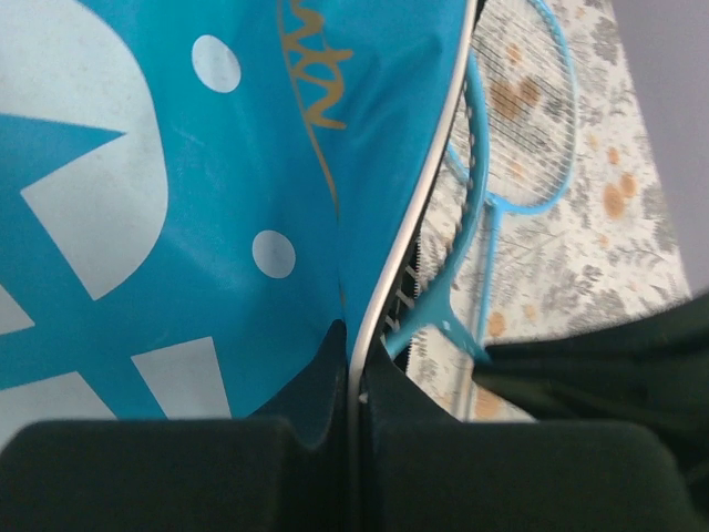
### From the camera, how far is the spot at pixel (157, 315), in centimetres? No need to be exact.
Estimated at 22 cm.

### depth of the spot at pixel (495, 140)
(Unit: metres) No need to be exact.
Maybe 0.43 m.

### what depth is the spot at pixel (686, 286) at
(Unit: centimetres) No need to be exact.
Approximately 58 cm.

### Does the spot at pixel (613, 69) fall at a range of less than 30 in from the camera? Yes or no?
Yes

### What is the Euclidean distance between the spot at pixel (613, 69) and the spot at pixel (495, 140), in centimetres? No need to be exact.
Roughly 25 cm.

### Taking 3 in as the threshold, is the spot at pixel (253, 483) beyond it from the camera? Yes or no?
No

